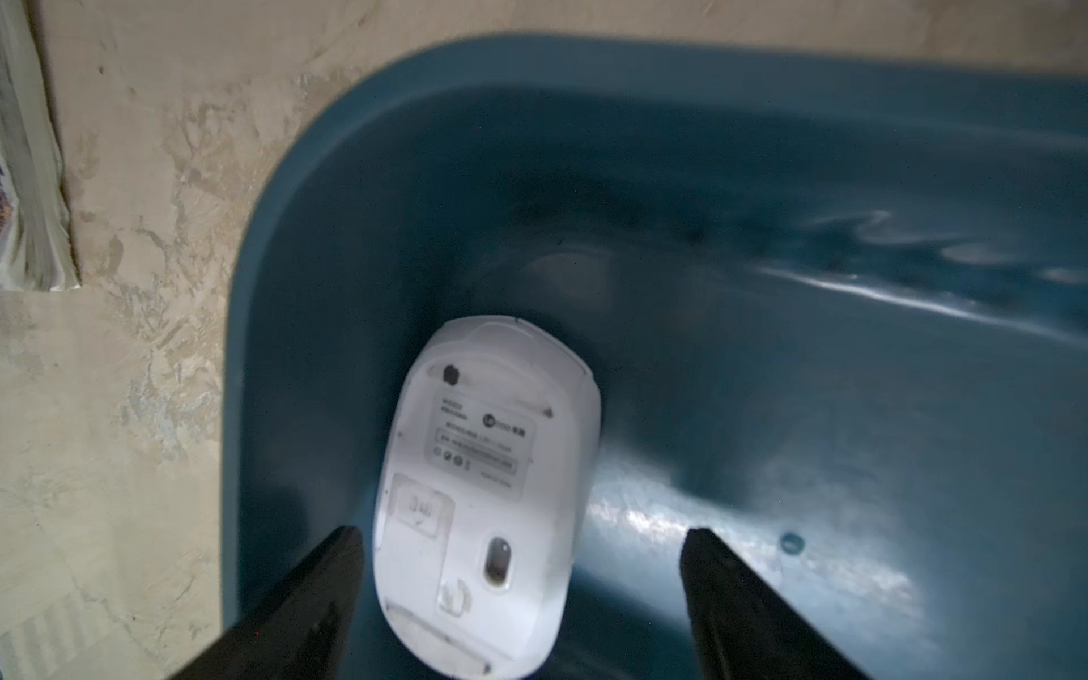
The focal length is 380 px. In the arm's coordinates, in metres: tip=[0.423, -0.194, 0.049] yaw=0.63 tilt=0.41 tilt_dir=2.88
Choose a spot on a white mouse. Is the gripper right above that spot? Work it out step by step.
White mouse: pixel (488, 489)
Where the gripper would land: (527, 545)
Error right in the image: about -0.008 m
Error up in the image: about 0.016 m
Image right, in the arm's axes = (cos(yaw), sin(yaw)) = (cos(0.63), sin(0.63)) = (0.808, 0.589)
Image up, in the arm's axes = (-sin(yaw), cos(yaw)) = (-0.589, 0.808)
Move = error right * image right + error up * image up = -0.008 * (0.808, 0.589) + 0.016 * (-0.589, 0.808) = (-0.016, 0.008) m
Goal = tip + move = (0.423, -0.194) + (-0.016, 0.008) = (0.407, -0.186) m
Length of the move = sqrt((-0.016)^2 + 0.008^2) = 0.018 m
Lined up (within 0.02 m)? 0.018 < 0.02, so yes
